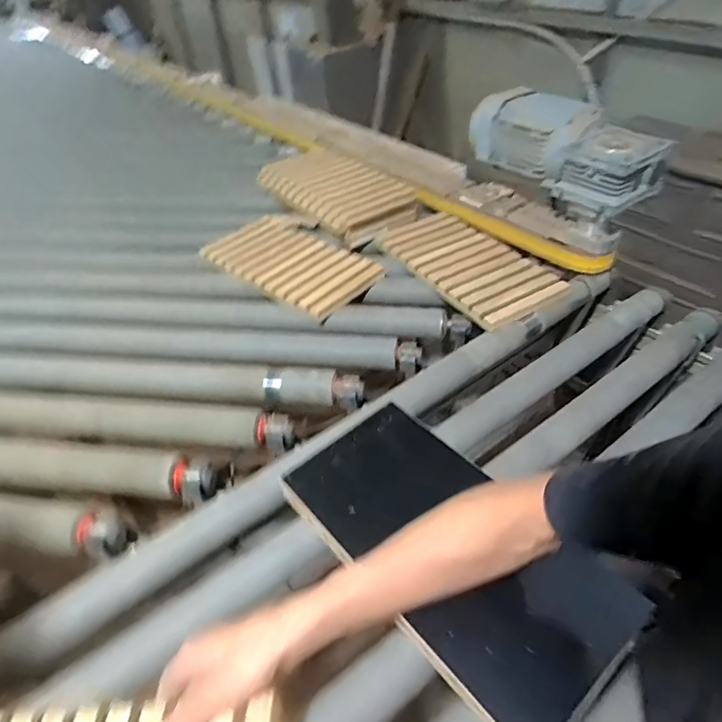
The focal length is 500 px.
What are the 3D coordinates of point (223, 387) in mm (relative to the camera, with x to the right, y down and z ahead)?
(-224, 43, 812)

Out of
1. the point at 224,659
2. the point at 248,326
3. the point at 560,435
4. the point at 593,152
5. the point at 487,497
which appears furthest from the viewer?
the point at 248,326

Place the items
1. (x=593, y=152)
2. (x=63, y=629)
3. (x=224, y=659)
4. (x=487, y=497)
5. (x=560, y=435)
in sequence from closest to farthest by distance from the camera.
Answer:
(x=224, y=659) → (x=487, y=497) → (x=63, y=629) → (x=560, y=435) → (x=593, y=152)

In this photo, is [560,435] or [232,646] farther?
[560,435]

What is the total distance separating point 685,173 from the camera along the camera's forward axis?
1.492m

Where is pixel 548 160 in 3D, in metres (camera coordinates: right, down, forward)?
(0.319, -0.342, 0.849)

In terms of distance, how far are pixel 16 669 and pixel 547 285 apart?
34.29 inches

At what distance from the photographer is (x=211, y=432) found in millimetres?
727

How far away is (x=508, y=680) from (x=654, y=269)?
157.4 cm

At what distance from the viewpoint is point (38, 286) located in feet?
3.480

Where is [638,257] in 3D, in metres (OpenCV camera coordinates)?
(0.913, -0.341, 1.643)

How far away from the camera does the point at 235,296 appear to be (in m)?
0.950

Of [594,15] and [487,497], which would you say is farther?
[594,15]

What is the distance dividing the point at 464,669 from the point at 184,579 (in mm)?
352

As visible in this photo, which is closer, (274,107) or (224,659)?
(224,659)

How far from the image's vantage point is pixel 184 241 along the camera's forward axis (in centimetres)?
123.8

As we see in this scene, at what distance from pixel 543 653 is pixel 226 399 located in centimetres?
54.9

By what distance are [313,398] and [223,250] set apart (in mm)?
419

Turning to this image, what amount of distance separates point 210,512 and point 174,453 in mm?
98

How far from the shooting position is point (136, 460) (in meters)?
0.693

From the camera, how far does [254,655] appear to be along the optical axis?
1.212ft

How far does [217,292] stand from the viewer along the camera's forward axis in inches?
38.30

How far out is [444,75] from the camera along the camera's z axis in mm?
2143
